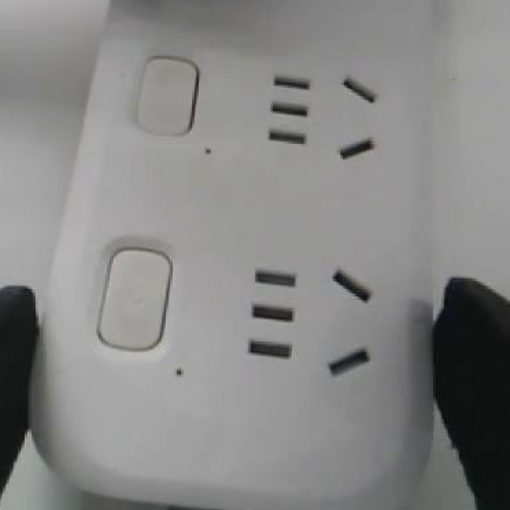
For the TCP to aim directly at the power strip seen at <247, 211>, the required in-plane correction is 0.001 metres right and 0.025 metres up.
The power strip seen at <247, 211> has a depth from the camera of 0.119 metres.
